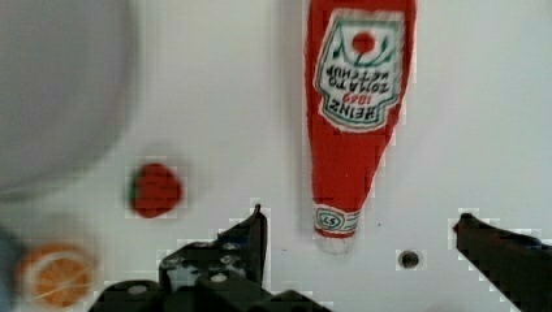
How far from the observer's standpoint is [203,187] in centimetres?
30.5

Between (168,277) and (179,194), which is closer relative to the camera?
(168,277)

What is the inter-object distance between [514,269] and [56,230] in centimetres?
31.1

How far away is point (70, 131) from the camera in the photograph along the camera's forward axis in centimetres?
31.2

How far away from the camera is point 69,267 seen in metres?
0.301

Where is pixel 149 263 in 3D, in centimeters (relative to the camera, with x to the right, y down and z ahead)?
(-10.2, 8.6, 30.9)

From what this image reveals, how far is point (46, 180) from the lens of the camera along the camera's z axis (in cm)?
31.3

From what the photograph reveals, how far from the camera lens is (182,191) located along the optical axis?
1.003ft

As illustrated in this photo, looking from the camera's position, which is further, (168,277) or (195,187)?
(195,187)

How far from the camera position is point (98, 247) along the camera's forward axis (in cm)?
31.0

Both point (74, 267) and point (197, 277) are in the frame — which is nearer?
point (197, 277)

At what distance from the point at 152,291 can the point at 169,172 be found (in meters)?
0.220

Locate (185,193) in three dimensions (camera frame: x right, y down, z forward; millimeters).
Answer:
(-74, 32, 306)

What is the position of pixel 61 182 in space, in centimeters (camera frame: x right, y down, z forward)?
(-17.1, 2.4, 31.3)

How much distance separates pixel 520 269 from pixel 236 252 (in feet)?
0.296

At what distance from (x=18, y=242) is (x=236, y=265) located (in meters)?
0.284

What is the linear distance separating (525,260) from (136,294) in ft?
0.375

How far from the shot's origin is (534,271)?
0.121 metres

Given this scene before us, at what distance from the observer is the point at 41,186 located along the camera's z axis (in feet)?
1.028

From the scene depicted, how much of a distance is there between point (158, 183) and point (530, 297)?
0.250 metres

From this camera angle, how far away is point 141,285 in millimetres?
97
